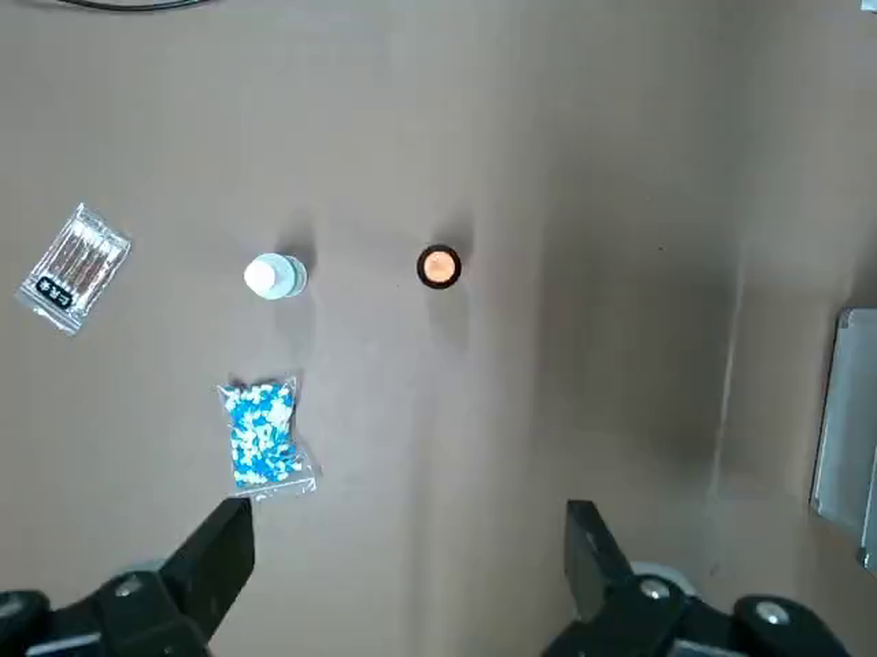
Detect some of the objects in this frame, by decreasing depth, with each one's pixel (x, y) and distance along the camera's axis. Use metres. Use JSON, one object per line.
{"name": "clear plastic packet", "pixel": [267, 459], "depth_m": 0.603}
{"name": "gray metal tray", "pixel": [843, 490], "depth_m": 0.587}
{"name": "clear plastic packet", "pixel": [85, 256], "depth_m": 0.585}
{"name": "white bottle", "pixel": [270, 275], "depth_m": 0.496}

